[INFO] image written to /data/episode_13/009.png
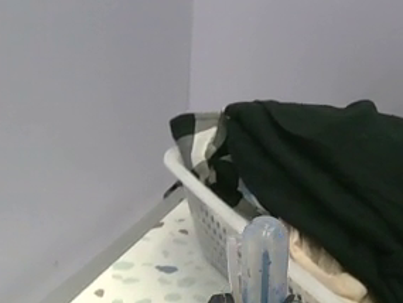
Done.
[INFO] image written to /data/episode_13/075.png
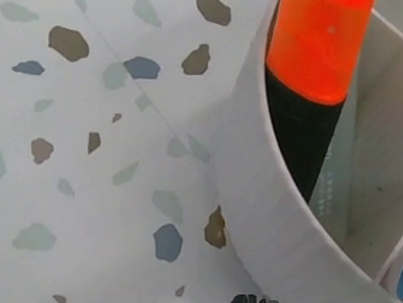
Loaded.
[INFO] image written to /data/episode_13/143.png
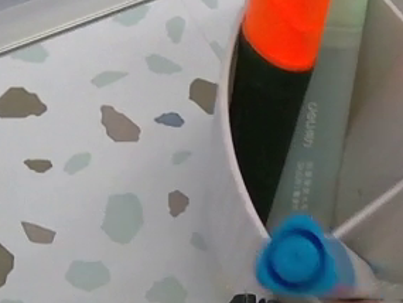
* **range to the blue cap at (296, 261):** 12.0 cm
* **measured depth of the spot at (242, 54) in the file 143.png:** 13.8 cm
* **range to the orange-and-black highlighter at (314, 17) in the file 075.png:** 13.3 cm
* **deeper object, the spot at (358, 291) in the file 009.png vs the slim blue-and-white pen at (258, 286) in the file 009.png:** the spot at (358, 291) in the file 009.png
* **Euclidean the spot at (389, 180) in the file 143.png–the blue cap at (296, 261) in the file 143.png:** 4.2 cm
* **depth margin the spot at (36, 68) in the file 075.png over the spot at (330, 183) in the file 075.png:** 7.8 cm
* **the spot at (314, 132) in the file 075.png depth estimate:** 15.3 cm
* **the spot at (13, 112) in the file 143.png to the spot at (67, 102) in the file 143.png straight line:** 2.1 cm
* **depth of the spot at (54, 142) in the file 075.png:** 23.9 cm
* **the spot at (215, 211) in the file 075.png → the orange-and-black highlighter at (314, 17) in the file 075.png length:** 12.1 cm
